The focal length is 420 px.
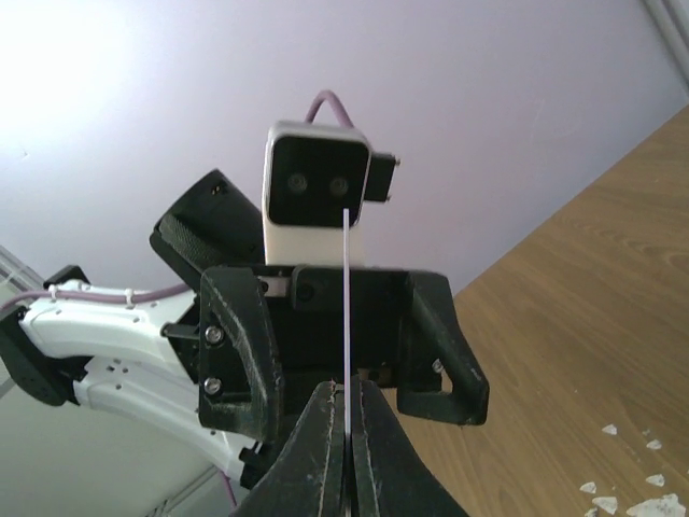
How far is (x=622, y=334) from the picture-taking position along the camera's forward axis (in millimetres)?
407

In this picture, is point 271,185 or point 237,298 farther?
point 271,185

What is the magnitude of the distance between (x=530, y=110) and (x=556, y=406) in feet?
1.506

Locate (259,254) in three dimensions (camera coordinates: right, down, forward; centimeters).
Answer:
(-5.2, -0.3, 25.6)

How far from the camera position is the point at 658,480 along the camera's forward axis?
0.974 ft

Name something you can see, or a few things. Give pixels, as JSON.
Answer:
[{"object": "pale credit card", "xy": [346, 307]}]

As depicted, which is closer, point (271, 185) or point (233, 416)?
point (233, 416)

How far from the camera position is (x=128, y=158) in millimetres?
615

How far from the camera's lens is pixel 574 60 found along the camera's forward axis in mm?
635

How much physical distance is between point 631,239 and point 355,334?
0.449 metres

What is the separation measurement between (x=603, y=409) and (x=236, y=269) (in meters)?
0.355

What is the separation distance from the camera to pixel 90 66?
0.575 meters

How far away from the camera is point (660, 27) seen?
62.6 centimetres

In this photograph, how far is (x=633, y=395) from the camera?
0.355m

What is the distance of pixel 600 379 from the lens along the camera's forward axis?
38.8 cm

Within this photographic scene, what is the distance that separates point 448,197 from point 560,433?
1.318 ft

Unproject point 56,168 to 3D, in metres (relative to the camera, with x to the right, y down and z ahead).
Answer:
(-0.423, -0.134, 0.608)

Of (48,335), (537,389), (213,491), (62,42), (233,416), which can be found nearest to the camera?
(233,416)
